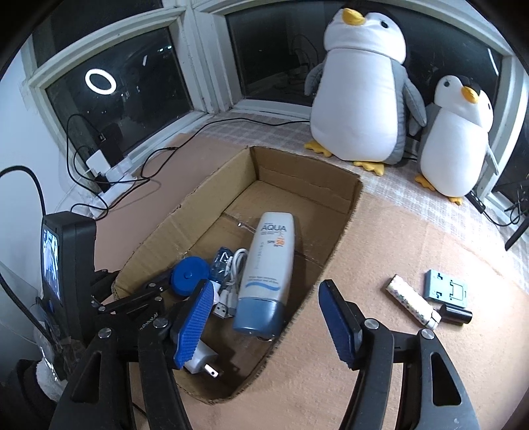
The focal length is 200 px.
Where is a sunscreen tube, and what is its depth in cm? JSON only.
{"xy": [267, 264], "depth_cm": 19.0}
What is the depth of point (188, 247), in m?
0.251
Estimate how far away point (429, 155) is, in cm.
22.8
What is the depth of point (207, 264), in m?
0.217
